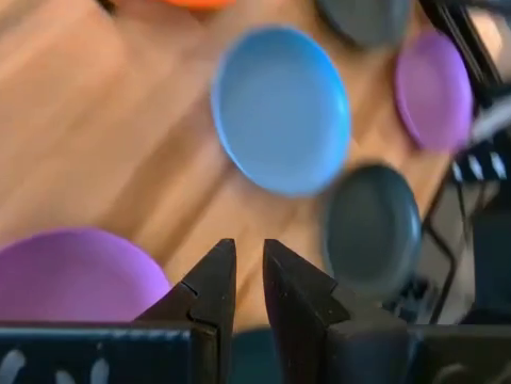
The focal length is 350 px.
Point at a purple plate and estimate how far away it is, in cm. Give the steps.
Position in the image: (433, 92)
Endpoints: (433, 31), (433, 148)
Apparent size = 148 - 31 = 117 px
Actual size ≈ 19.6 cm
Distance from the camera = focal length × actual size / apparent size = 350 × 19.6 / 117 = 58.6 cm
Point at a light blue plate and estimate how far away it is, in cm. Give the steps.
Position in the image: (279, 97)
Endpoints: (227, 55), (340, 168)
Apparent size = √((340 - 227)² + (168 - 55)²) = 160 px
Actual size ≈ 19.8 cm
Distance from the camera = focal length × actual size / apparent size = 350 × 19.8 / 160 = 43.3 cm
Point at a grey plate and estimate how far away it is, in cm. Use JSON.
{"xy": [372, 219], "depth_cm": 50.4}
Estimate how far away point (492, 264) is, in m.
2.18
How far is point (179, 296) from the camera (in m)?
0.07
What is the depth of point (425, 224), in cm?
57.4
